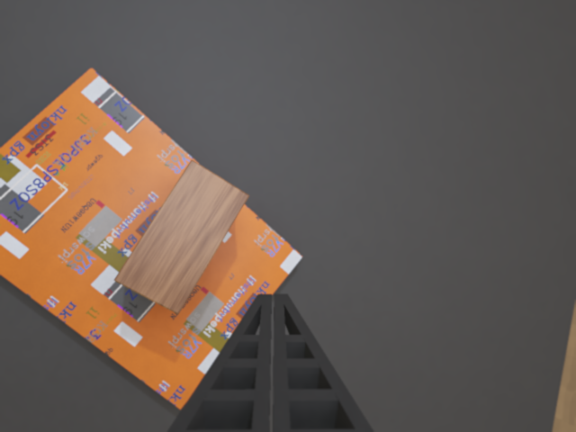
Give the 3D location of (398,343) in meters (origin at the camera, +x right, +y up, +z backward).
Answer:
(0.097, -0.112, -0.347)

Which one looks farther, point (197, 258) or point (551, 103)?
point (551, 103)

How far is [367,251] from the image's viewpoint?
13.58 inches

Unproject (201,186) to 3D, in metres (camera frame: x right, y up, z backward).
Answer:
(-0.050, 0.017, -0.227)

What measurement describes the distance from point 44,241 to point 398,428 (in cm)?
31.6

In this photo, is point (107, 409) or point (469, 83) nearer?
point (107, 409)

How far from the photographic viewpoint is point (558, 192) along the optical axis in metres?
0.411

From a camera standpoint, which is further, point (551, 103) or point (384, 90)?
point (551, 103)

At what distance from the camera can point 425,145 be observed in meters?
0.369

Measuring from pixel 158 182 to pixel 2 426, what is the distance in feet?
0.626

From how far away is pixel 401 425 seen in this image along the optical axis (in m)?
0.343

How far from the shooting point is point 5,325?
26.6cm

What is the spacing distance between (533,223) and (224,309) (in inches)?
12.58

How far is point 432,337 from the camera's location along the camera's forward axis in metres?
0.357

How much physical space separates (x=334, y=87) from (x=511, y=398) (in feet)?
1.101

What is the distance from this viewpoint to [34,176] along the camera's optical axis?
0.259m

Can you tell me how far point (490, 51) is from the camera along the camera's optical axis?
1.306 ft

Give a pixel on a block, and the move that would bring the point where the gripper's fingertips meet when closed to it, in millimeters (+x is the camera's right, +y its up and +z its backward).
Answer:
[182, 238], offset (-54, 16, -88)

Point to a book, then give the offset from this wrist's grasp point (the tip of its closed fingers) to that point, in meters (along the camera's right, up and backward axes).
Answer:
(94,222), offset (-0.126, 0.024, -0.133)
